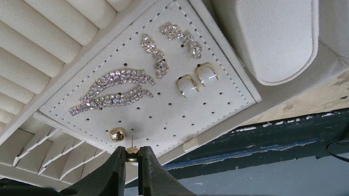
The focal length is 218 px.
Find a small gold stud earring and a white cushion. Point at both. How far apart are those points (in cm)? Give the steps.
Small gold stud earring: pixel (131, 152), depth ≈ 13.7 cm
White cushion: pixel (279, 32), depth ≈ 9.9 cm
Offset across the image ≈ 9.4 cm
Depth offset = 13.7 − 9.9 = 3.8 cm
Distance = √(offset across the image² + depth offset²) = √(9.4² + 3.8²) = 10.1 cm
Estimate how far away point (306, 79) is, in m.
0.129
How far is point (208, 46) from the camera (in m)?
0.110
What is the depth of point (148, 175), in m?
0.092
